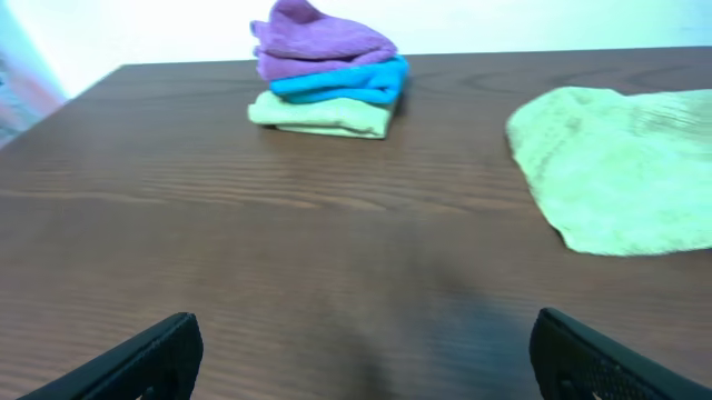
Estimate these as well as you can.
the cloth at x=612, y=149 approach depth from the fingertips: 206 mm
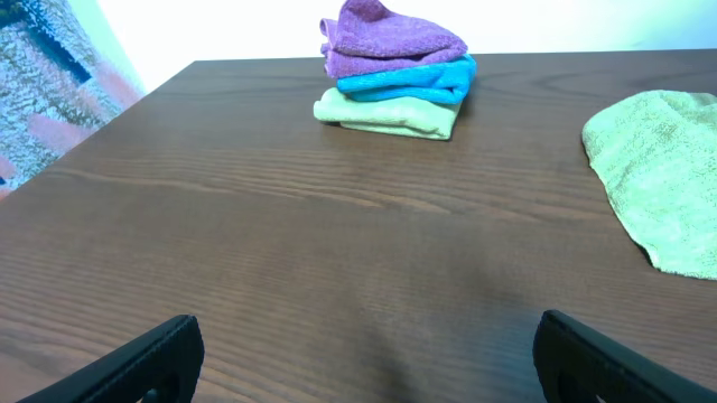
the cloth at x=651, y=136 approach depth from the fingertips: 218 mm
